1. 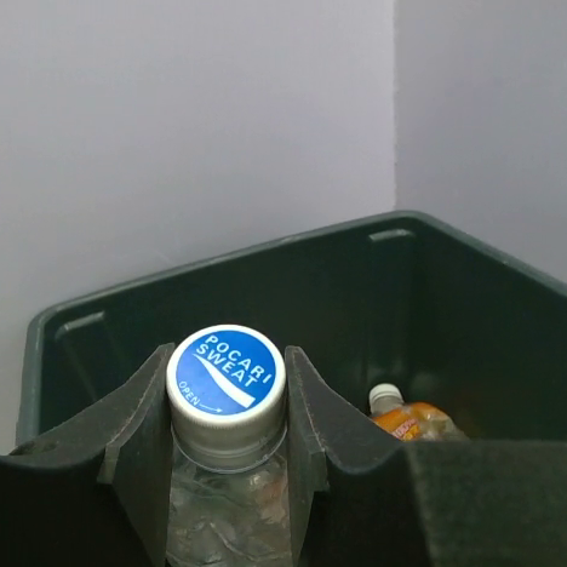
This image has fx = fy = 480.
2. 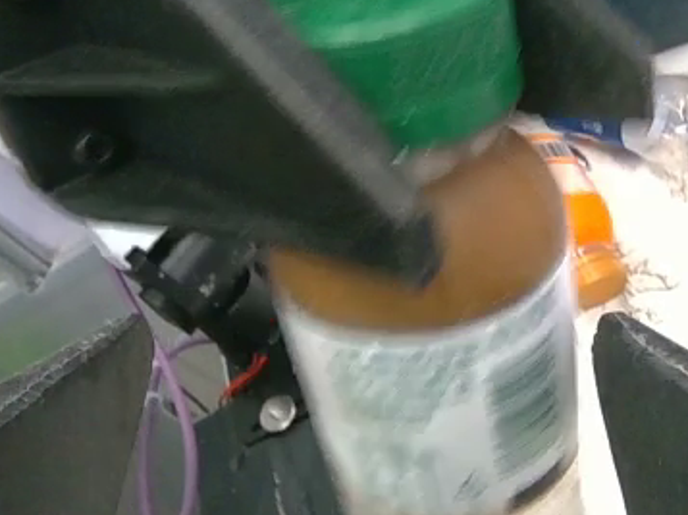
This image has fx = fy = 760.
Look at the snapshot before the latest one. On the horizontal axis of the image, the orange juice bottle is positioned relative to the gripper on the right.
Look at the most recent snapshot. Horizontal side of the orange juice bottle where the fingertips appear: left
